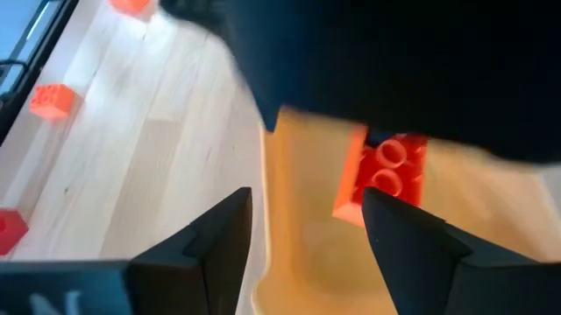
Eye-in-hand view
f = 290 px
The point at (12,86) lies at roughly 355 millimetres from the camera.
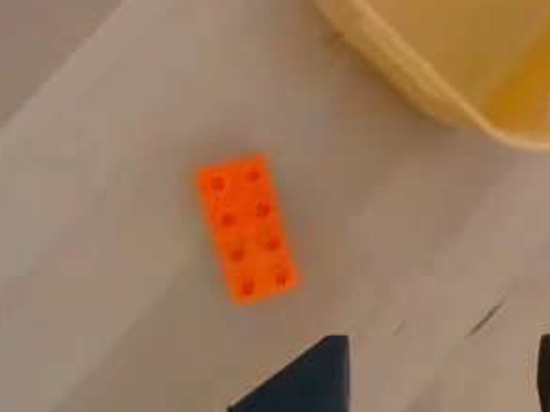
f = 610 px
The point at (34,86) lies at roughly 279 millimetres from the camera.
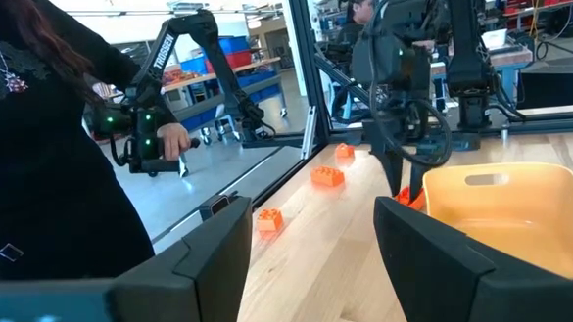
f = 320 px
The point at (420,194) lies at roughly 450 millimetres from the camera.
